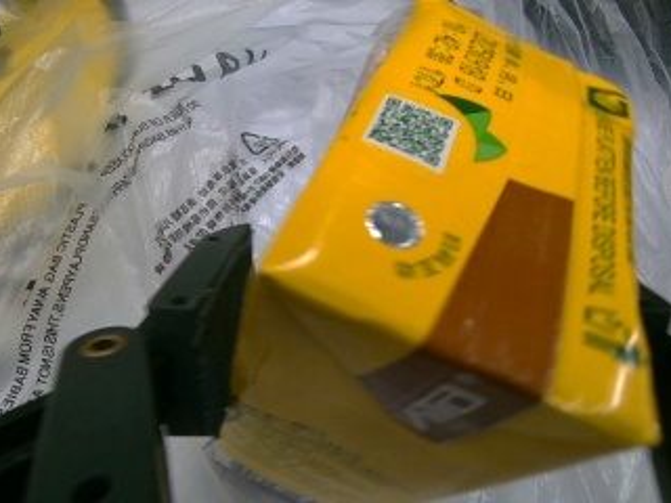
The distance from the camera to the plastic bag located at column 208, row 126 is 6.8 in.
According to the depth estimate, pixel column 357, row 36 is 8.8 in from the camera.
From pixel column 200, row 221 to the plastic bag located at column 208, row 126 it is 1.6 in.
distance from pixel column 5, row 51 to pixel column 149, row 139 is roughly 1.8 in
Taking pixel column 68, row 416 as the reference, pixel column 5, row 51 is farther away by 2.7 in.
